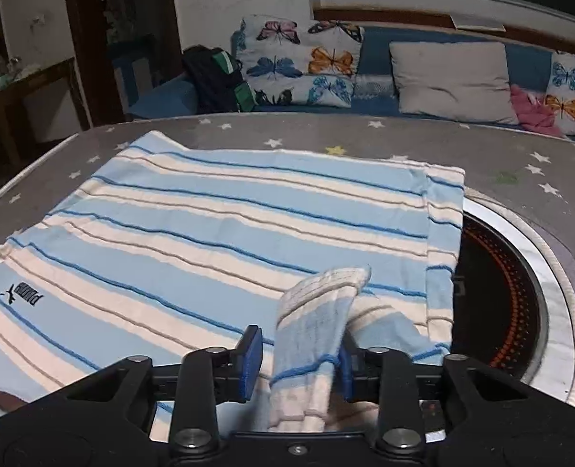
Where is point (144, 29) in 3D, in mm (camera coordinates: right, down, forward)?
(-1675, -2394, 3445)

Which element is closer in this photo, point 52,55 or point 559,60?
point 559,60

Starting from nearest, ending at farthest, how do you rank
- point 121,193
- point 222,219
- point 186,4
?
point 222,219 < point 121,193 < point 186,4

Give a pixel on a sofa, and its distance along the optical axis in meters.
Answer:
(376,57), 1.598 meters

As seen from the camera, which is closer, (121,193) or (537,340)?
(537,340)

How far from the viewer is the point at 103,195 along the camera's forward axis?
0.363m

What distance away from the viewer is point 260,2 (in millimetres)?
1698

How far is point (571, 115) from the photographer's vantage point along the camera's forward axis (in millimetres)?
1278

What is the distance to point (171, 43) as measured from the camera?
191.5cm

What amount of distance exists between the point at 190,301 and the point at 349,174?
0.669ft

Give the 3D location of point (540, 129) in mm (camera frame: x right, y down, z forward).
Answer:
(1166, -497, 1300)

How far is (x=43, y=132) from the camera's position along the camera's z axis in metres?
2.473

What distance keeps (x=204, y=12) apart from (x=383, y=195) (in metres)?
2.013

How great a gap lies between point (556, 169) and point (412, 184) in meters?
0.228

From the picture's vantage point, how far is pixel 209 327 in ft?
0.704

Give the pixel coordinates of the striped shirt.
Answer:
(212, 235)

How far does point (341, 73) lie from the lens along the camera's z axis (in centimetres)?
159.6

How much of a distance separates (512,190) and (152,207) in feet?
1.220

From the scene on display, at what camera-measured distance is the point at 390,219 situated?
11.57 inches
